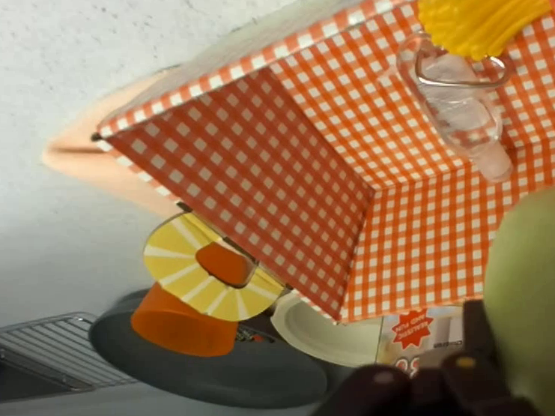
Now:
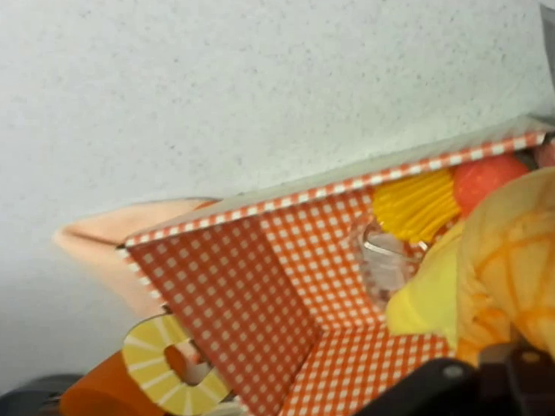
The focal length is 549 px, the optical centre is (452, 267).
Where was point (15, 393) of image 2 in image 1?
[105, 318]
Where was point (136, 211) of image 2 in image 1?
[110, 104]
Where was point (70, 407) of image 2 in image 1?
[144, 330]
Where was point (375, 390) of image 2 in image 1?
[445, 253]
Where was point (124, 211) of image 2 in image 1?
[98, 109]
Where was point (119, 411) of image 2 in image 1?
[194, 321]
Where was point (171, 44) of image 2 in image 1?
out of view
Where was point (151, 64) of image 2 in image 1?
out of view
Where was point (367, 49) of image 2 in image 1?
out of view
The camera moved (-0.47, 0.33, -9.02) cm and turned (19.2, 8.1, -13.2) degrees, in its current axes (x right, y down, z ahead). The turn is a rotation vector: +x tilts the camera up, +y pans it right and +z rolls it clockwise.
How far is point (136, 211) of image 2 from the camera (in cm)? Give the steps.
Same point in image 1: (110, 104)
Lens distortion: small
Without the rotation = (110, 104) rotated by (-19.2, -8.1, 13.2) degrees = (48, 201)
Parallax in x = 48 - 136 = -88 px
Pixels from centre = 48 - 452 = -404 px
Depth = (focal length * move right - pixels from centre * move ahead) / parallax = (549 * (-0.47) - (-404) * (-9.02)) / (-88) = (-258.03 - 3644.08) / (-88) = -3902.11 / (-88) = 44.3 cm
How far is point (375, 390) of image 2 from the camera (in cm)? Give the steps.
Same point in image 1: (445, 253)
Lens distortion: small
Without the rotation = (445, 253) rotated by (-19.2, -8.1, 13.2) degrees = (346, 431)
Parallax in y = 431 - 390 = 41 px
Pixels from centre = 431 - 267 = 164 px
Depth = (focal length * move down - pixels from centre * move ahead) / parallax = (549 * 0.33 - 164 * (-9.02)) / 41 = (181.17 - (-1479.28)) / 41 = 1660.45 / 41 = 40.5 cm
